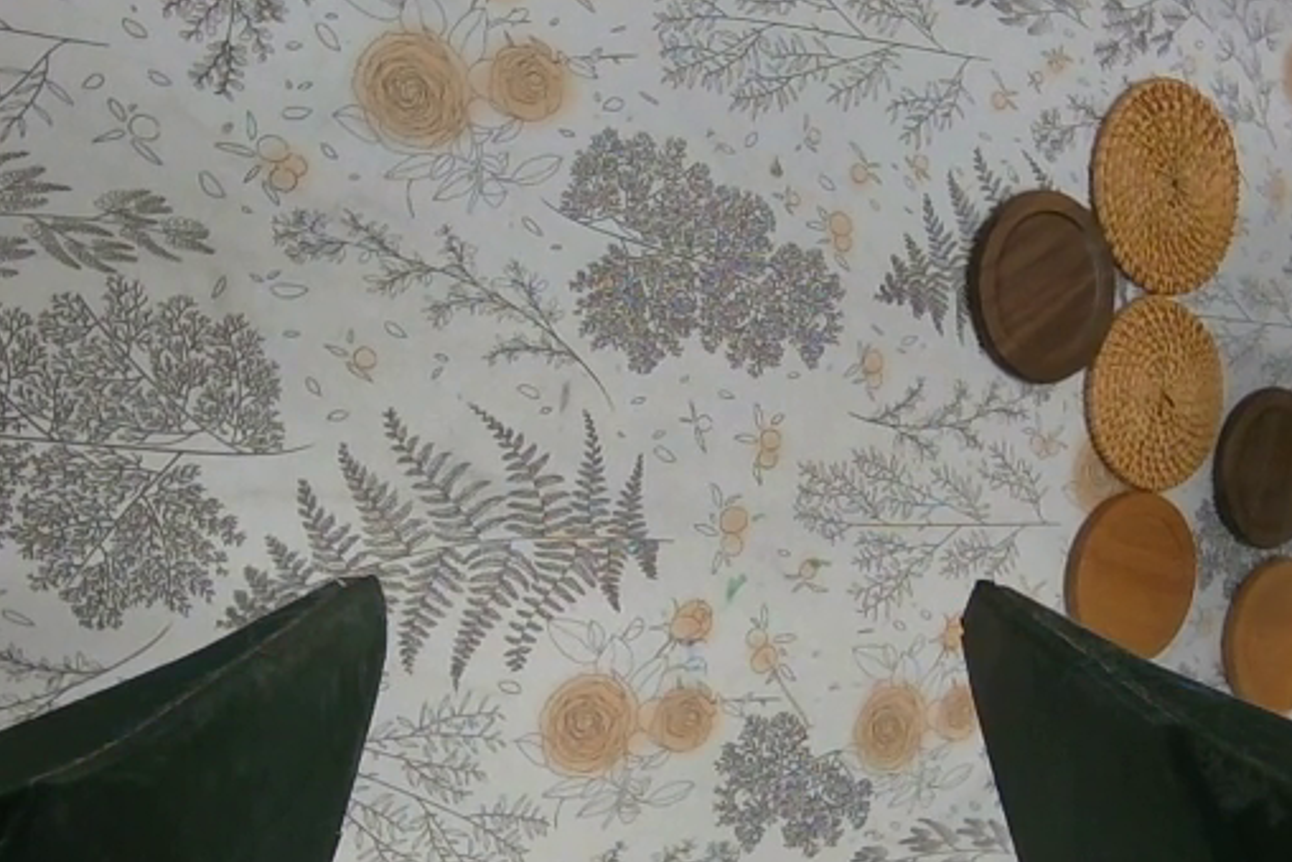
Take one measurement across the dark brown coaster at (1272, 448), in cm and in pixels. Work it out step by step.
Real span ≈ 8.7 cm
Edge pixels: (1250, 542), (1285, 391)
Apparent span = √((1285 − 1250)² + (542 − 391)²) = 155 px
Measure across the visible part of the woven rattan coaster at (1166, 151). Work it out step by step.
Real span ≈ 10.6 cm
Edge pixels: (1164, 80), (1164, 293)
Apparent span = 293 − 80 = 213 px
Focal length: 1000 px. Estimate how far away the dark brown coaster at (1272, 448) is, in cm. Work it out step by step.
Distance from the camera = focal length × real span ÷ apparent span = 1000 × 8.7 ÷ 155 = 56.1 cm
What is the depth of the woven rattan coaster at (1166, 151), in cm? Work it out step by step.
Distance from the camera = focal length × real span ÷ apparent span = 1000 × 10.6 ÷ 213 = 49.8 cm
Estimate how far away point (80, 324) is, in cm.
30.0
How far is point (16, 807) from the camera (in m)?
0.068
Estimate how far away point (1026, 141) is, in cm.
46.2
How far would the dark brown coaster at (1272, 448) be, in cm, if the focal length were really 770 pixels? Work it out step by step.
Distance from the camera = focal length × real span ÷ apparent span = 770 × 8.7 ÷ 155 = 43.2 cm
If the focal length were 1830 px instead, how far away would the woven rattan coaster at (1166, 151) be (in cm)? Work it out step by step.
Distance from the camera = focal length × real span ÷ apparent span = 1830 × 10.6 ÷ 213 = 91.1 cm
